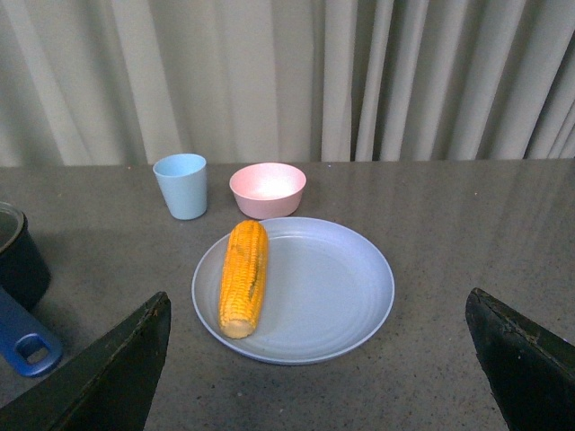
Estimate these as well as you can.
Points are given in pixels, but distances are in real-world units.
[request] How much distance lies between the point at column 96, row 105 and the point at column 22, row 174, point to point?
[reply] 20.4 cm.
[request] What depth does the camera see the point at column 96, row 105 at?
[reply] 65.1 cm.
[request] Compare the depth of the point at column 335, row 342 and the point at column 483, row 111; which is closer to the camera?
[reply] The point at column 335, row 342.
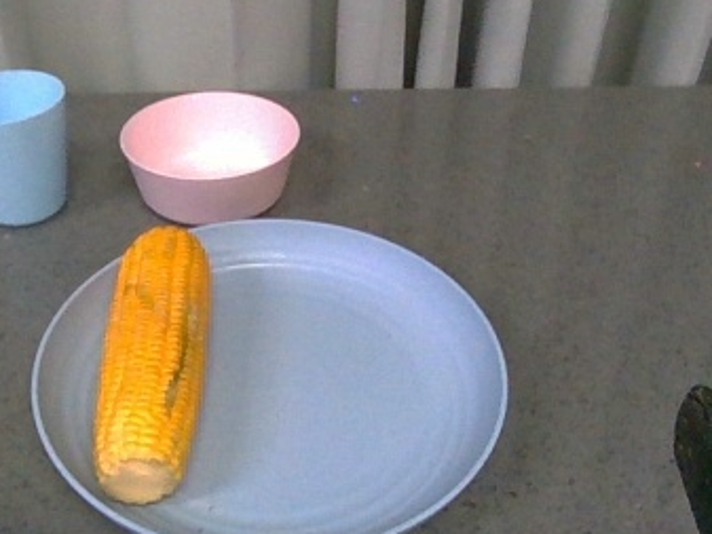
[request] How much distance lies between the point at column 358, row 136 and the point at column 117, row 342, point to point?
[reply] 31.9 cm.
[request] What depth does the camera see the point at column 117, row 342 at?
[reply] 38.1 cm.
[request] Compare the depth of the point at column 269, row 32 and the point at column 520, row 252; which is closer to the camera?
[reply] The point at column 520, row 252.
